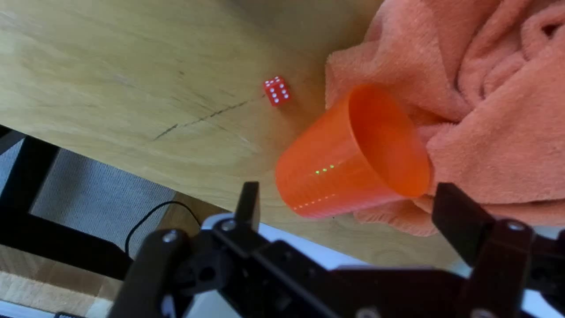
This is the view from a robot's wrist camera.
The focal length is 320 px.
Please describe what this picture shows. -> The picture shows an orange cup, a small red die and an orange cloth on a wooden surface, with a dark gripper at the lower edge.
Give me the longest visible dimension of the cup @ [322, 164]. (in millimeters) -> 100 millimetres
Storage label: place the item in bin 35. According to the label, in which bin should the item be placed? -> Bin 35
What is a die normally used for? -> A die is normally rolled to produce a random number, often in games.
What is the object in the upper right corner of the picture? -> It is an orange cloth that resembles a towel.
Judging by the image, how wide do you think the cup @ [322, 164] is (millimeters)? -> 68 millimetres
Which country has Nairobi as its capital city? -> Kenya
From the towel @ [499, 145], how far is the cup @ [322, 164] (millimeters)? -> 106 millimetres
